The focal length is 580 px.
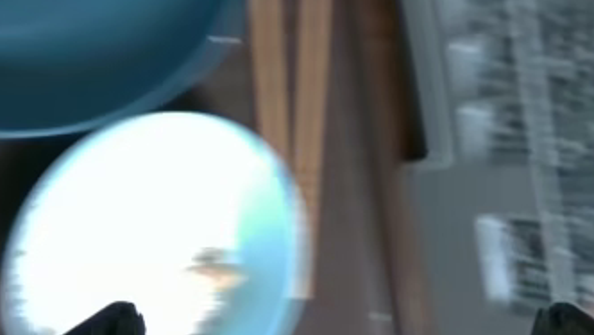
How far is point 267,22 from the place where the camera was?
320 millimetres

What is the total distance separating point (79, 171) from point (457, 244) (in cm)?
24.4

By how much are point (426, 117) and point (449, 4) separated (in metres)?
0.073

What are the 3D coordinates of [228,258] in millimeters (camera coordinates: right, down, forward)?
(-32, 43, 284)

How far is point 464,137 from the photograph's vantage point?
35.2 centimetres

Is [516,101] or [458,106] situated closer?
[516,101]

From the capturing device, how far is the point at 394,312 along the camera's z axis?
14.98 inches

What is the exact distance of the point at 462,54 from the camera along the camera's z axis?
34.3 centimetres

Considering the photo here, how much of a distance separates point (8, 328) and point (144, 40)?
0.415ft

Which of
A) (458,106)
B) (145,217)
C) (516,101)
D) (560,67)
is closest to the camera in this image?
(145,217)

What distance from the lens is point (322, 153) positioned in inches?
13.58

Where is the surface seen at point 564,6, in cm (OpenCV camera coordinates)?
(24.9, -14.9, 51.4)

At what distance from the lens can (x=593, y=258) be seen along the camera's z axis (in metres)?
0.466

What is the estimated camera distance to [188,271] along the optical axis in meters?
0.273

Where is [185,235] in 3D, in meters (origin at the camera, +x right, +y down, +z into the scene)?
(-0.050, 0.031, 0.273)

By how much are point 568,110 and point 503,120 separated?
0.221 m

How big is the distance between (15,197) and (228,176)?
8.6 cm

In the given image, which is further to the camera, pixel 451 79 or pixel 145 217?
pixel 451 79

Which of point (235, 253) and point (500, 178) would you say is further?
point (500, 178)

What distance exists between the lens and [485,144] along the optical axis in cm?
34.8

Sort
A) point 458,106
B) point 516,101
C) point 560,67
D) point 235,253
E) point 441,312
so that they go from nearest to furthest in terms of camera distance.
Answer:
point 235,253, point 516,101, point 458,106, point 441,312, point 560,67

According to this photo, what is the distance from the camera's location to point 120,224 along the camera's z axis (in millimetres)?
253

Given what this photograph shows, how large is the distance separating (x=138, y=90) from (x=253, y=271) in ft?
0.334
